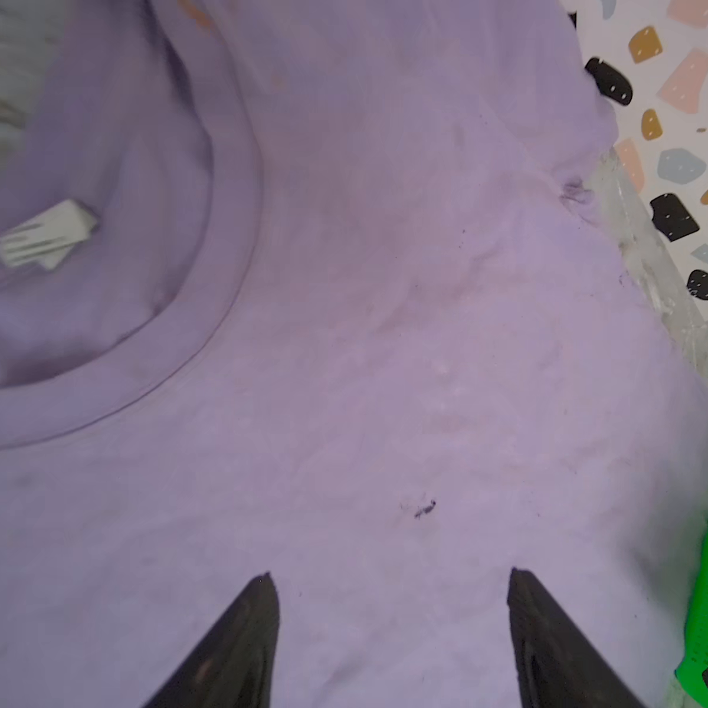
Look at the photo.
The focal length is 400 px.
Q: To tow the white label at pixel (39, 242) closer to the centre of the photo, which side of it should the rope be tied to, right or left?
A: right
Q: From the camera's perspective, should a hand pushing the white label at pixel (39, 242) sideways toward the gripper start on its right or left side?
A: left
